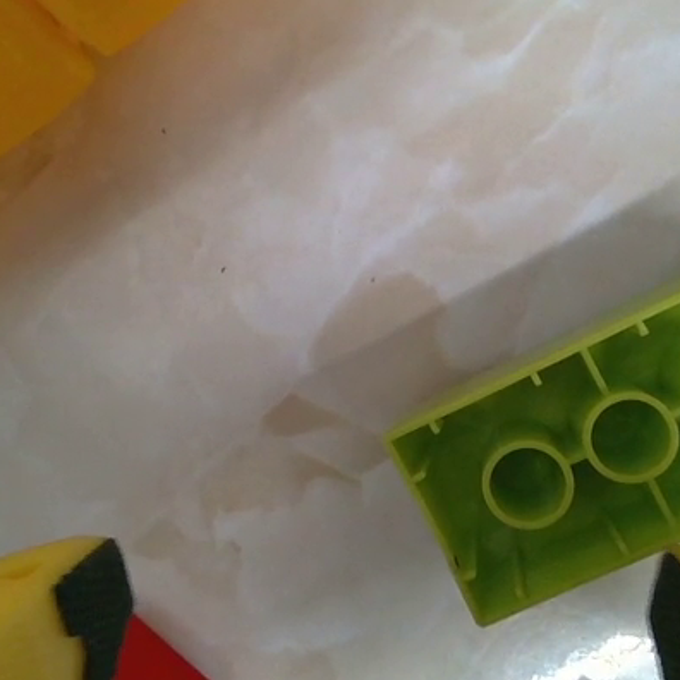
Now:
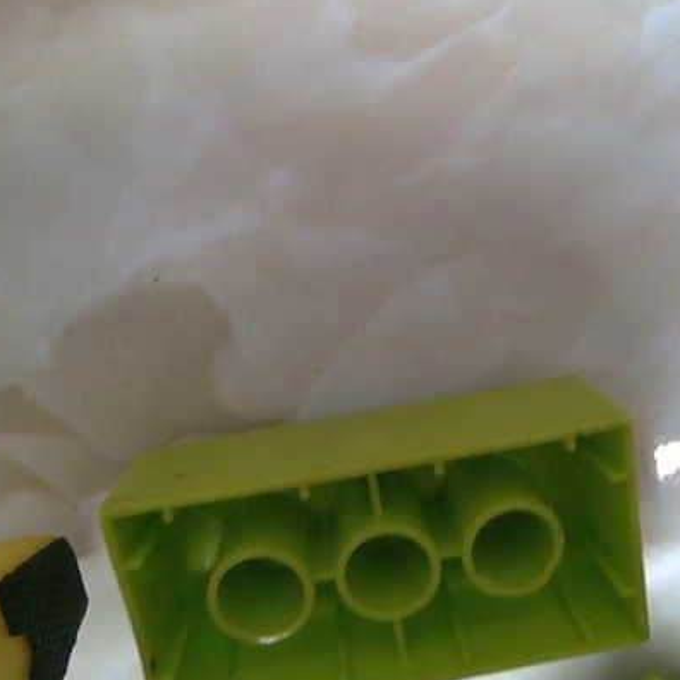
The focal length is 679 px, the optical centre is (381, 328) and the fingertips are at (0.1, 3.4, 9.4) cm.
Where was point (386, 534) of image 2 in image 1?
[617, 402]
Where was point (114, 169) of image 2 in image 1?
[322, 207]
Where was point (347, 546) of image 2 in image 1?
[587, 421]
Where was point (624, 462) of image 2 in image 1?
out of view
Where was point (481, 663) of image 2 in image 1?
out of view
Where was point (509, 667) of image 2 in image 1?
out of view
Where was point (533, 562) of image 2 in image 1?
out of view
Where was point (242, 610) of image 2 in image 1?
[515, 504]
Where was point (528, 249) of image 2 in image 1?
[666, 156]
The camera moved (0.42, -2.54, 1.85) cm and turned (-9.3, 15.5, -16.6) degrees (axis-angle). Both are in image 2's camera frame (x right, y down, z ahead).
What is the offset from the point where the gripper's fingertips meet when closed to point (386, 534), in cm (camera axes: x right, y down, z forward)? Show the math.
Match in image 1: (617, 402)
Lens distortion: small
With the camera's turn undone = (617, 402) rotated by (9.3, -15.5, 16.6) degrees = (412, 326)
Disparity in y = 326 - 534 = -208 px
Pixels from centre = 326 - 328 = -2 px
Depth = (focal length * move down - pixels from centre * move ahead) / disparity = (679 * (-2.54) - (-2) * 1.85) / (-208) = (-1724.66 - (-3.7)) / (-208) = -1720.96 / (-208) = 8.3 cm
Right of the camera = (x - centre x) * depth / focal length = (386 - 381) * 8.3 / 679 = 0.1 cm
Down from the camera = (y - centre y) * depth / focal length = (534 - 328) * 8.3 / 679 = 2.5 cm
Offset = (right, down, depth) - fingertips = (0.1, 2.5, 8.3) - (0.1, 3.4, 9.4) = (0.0, -0.9, -1.1) cm
Between the fingers? maybe
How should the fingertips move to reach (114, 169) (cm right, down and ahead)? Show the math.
Match in image 1: (322, 207)
Lens distortion: small
With the camera's turn undone = (322, 207) rotated by (9.3, -15.5, 16.6) degrees = (182, 38)
Disparity in y = 38 - 169 = -131 px
Pixels from centre = 38 - 328 = -290 px
Depth = (focal length * move down - pixels from centre * move ahead) / disparity = (679 * (-2.54) - (-290) * 1.85) / (-131) = (-1724.66 - (-536.5)) / (-131) = -1188.16 / (-131) = 9.1 cm
Right of the camera = (x - centre x) * depth / focal length = (114 - 381) * 9.1 / 679 = -3.6 cm
Down from the camera = (y - centre y) * depth / focal length = (169 - 328) * 9.1 / 679 = -2.1 cm
Offset = (right, down, depth) - fingertips = (-3.6, -2.1, 9.1) - (0.1, 3.4, 9.4) = (-3.7, -5.5, -0.3) cm
Between the fingers? no
